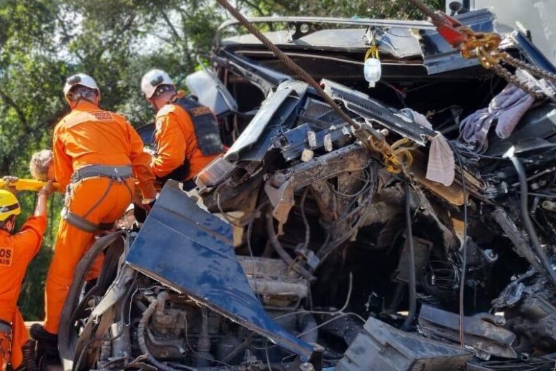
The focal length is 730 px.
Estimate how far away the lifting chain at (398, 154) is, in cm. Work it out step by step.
Edge pixels: (400, 139), (400, 173)
Actual size ≈ 21.3 cm
Size in pixels = 173 - 139 = 34 px
Depth = focal length * actual size / size in pixels = 730 * 21.3 / 34 = 457.3 cm
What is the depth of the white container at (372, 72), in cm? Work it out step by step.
Edge pixels: (372, 57), (372, 87)
Actual size ≈ 21.9 cm
Size in pixels = 87 - 57 = 30 px
Depth = focal length * actual size / size in pixels = 730 * 21.9 / 30 = 532.9 cm
